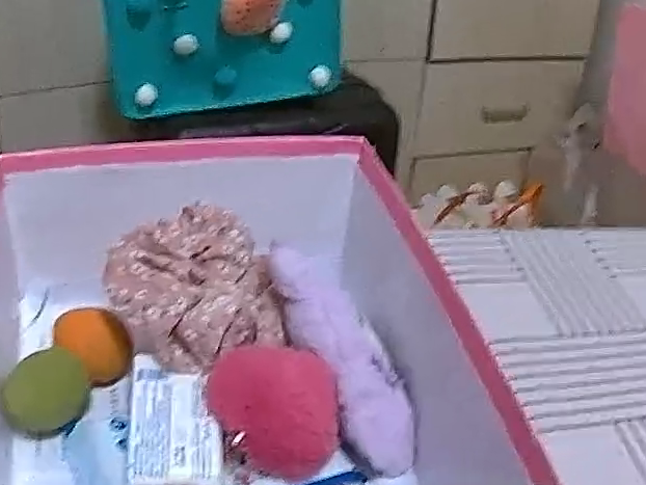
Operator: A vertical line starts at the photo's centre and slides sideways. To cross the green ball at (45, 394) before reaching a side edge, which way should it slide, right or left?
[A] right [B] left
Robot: B
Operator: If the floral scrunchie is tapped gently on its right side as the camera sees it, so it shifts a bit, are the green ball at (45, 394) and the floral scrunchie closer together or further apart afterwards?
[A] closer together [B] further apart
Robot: A
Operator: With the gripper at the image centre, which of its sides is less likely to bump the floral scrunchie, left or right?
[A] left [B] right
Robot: B
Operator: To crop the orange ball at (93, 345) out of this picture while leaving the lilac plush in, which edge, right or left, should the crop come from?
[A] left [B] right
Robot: A
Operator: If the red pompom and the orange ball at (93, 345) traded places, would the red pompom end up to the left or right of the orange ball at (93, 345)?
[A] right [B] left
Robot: B
